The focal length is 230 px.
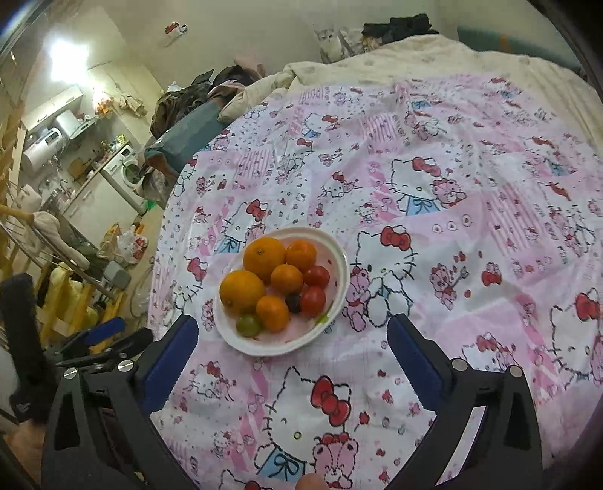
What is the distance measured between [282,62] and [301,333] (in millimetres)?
1458

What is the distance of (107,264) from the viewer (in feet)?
5.310

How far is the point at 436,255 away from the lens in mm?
235

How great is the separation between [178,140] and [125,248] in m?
1.591

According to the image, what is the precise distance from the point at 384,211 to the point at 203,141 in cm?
60.3

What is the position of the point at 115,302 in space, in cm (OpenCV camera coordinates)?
(-115.6, 33.5, 117.5)

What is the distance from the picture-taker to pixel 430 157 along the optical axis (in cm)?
32.4

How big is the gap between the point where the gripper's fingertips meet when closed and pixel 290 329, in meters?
0.158

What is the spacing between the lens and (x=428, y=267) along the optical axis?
234 millimetres

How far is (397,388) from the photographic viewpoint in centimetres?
17.5

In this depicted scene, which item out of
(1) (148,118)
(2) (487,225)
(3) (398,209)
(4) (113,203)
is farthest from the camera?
(1) (148,118)

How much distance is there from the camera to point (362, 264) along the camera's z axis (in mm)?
284

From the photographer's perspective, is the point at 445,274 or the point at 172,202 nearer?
the point at 445,274

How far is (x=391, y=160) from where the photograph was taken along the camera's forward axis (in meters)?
0.371

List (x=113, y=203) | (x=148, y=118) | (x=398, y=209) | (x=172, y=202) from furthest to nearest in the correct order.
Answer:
(x=148, y=118)
(x=113, y=203)
(x=172, y=202)
(x=398, y=209)

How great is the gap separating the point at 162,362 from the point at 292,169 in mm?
466

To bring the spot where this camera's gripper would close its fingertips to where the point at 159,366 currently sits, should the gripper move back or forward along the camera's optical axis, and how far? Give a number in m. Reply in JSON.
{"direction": "back", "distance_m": 0.059}

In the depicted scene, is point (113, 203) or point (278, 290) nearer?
point (278, 290)

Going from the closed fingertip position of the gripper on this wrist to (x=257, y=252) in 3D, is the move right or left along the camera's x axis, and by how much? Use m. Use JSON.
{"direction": "left", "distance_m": 0.048}

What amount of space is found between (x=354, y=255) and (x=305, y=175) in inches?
8.22

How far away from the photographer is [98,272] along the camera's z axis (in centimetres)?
164.2

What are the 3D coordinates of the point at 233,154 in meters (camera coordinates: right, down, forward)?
(-0.158, -0.258, 0.572)

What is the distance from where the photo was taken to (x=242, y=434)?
0.663 feet

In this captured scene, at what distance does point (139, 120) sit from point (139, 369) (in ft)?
11.137

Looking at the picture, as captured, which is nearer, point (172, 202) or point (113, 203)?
point (172, 202)

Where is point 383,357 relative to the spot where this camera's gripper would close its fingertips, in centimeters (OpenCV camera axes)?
(8.9, 6.9, 7.3)

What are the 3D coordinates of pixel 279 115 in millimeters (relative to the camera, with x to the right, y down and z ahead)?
(-39, -422, 634)
